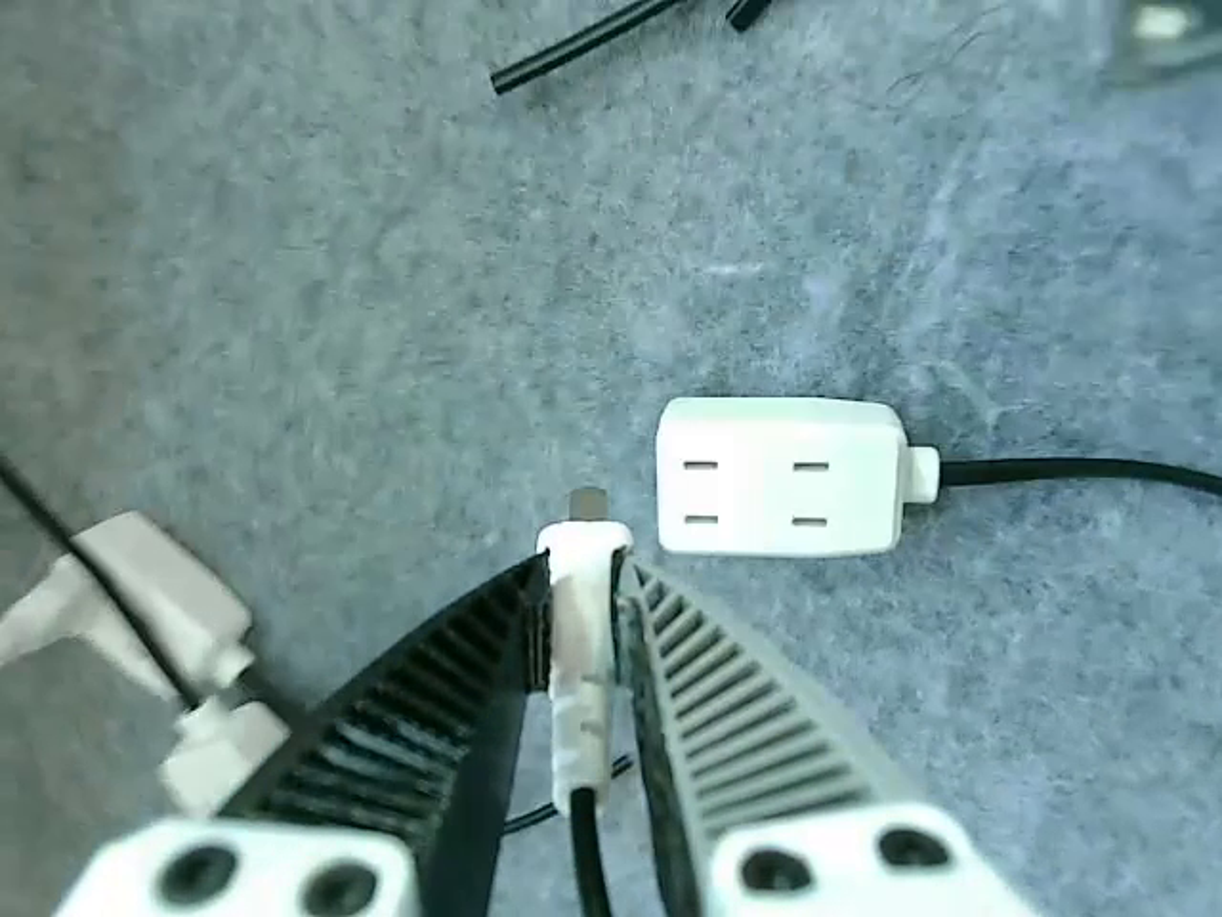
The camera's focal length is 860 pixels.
**Question:** If you're looking at the white two-prong plug located at <579, 654> in the image and want to look at the white double-socket outlet block located at <779, 478> next, which way do you shift your gaze, right or left?
**Answer:** right

**Question:** To switch this shot from landscape to portrait, suppose you rotate it a quarter turn to the left, counterclockwise. Would the white two-prong plug located at <579, 654> then sit below or above the white double-socket outlet block located at <779, 478>?
**Answer:** below

